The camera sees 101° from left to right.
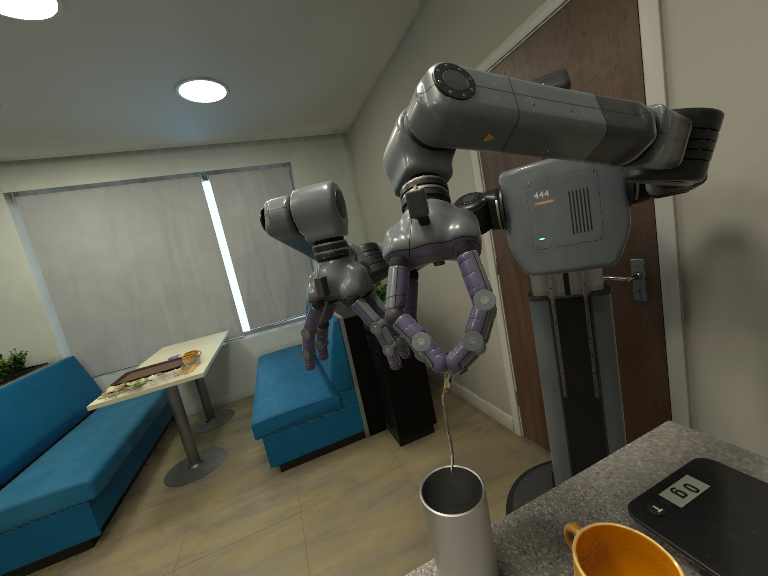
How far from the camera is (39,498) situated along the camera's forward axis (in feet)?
5.402

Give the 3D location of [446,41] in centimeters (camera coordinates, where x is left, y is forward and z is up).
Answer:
(-33.9, 172.3, 133.5)

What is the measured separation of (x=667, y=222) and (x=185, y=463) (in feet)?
10.237

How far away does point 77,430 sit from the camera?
2.415 m

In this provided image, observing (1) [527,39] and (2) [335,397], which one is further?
(2) [335,397]

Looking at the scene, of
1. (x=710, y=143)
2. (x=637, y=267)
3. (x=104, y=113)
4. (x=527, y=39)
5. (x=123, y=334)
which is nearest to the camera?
(x=710, y=143)

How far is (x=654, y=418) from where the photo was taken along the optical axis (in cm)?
117.7

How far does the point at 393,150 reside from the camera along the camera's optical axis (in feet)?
1.278

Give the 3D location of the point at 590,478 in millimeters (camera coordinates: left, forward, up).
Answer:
(-306, 472, -283)

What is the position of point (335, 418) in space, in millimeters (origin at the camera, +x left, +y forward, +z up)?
(327, 2146, -880)

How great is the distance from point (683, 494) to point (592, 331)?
70.1cm

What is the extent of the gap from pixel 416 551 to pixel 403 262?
154.5 centimetres

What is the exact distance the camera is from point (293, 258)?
3529 mm

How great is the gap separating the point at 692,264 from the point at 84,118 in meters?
3.531

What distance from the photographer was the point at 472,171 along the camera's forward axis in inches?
70.06

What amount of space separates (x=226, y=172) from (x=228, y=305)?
54.79 inches

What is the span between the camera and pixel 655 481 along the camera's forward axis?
0.445 meters

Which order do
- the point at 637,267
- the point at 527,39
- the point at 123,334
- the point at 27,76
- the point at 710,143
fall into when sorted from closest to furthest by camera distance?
1. the point at 710,143
2. the point at 637,267
3. the point at 527,39
4. the point at 27,76
5. the point at 123,334

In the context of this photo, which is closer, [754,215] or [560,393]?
[754,215]

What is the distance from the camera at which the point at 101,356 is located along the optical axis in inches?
117.83

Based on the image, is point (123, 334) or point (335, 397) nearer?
point (335, 397)

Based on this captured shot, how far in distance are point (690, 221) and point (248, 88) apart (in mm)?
2665

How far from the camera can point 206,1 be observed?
1.523m
